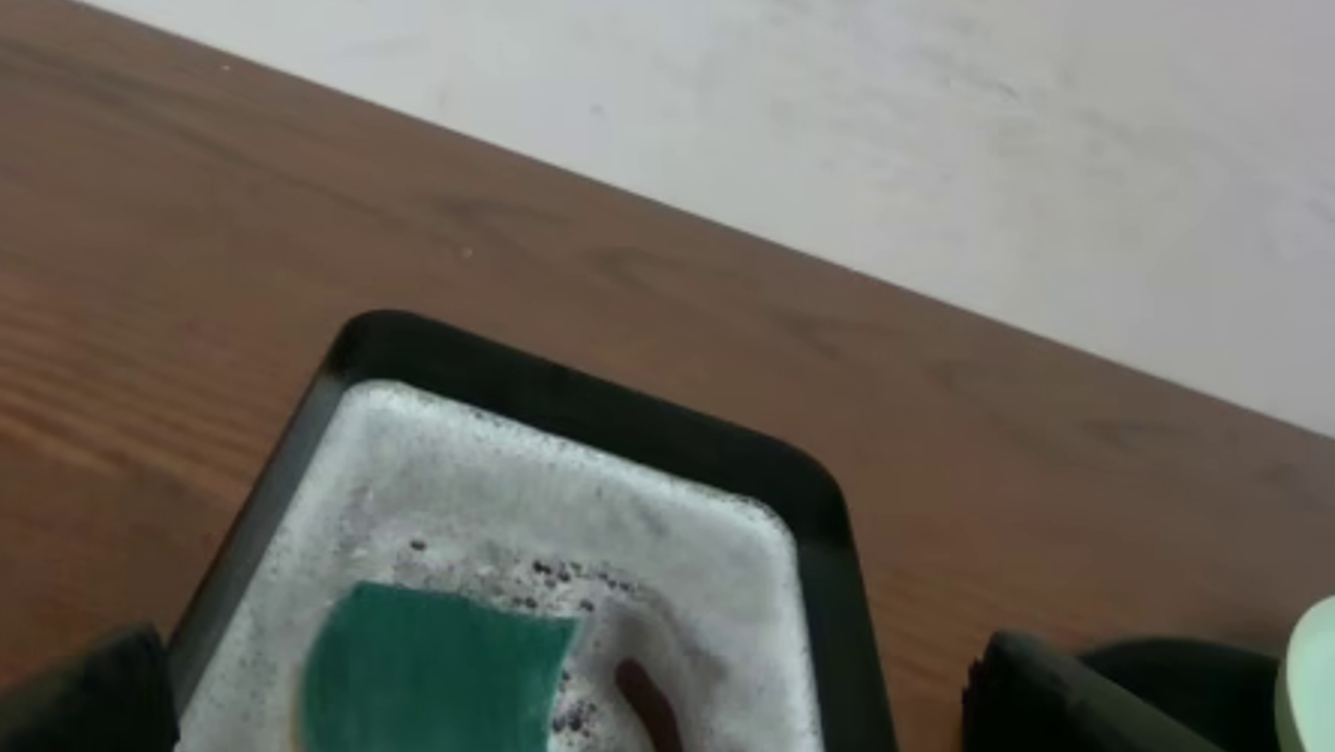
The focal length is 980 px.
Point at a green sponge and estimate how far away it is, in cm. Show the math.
Pixel: (428, 666)
Edges: (302, 727), (545, 727)
Apparent span = 545 − 302 = 243 px
Real span ≈ 6.3 cm
Distance = focal length × real span ÷ apparent span = 980 × 6.3 ÷ 243 = 25.4 cm
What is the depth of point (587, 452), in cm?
36.2
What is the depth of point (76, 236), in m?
0.385
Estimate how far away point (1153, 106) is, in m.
0.573
